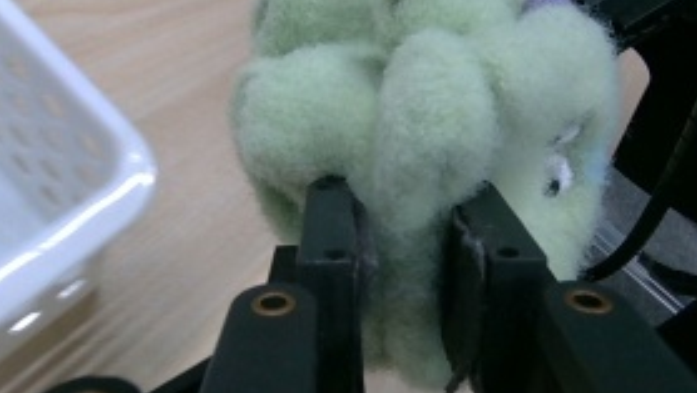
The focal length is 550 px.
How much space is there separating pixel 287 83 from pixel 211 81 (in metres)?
0.176

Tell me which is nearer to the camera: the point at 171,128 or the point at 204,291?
the point at 204,291

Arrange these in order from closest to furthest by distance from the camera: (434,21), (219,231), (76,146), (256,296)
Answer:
1. (256,296)
2. (434,21)
3. (76,146)
4. (219,231)

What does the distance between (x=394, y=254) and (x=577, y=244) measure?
0.112 feet

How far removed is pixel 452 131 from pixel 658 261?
4.820 feet

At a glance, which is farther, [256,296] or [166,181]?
[166,181]

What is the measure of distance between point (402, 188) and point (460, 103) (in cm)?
1.6

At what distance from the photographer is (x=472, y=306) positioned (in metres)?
0.073

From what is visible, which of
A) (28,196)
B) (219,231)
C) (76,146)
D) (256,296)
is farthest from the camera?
(219,231)

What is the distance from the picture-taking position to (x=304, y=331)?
62 millimetres

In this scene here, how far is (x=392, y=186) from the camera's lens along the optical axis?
0.275 ft

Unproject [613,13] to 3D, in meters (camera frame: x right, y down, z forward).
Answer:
(0.069, -0.048, 0.139)

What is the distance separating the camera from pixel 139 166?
0.127m

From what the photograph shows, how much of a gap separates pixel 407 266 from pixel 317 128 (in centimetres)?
2.7

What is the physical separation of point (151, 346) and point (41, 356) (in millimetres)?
33

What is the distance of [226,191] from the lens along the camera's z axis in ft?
0.752

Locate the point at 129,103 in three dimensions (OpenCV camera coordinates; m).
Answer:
(-0.093, -0.040, 0.231)

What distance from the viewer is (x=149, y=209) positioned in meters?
0.212

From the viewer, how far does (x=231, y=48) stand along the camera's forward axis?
26.9cm

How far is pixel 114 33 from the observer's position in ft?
0.805

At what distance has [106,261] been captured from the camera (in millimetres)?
196

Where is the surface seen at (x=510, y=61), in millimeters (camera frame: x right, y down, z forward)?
(25, -21, 82)

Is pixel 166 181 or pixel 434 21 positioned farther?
pixel 166 181
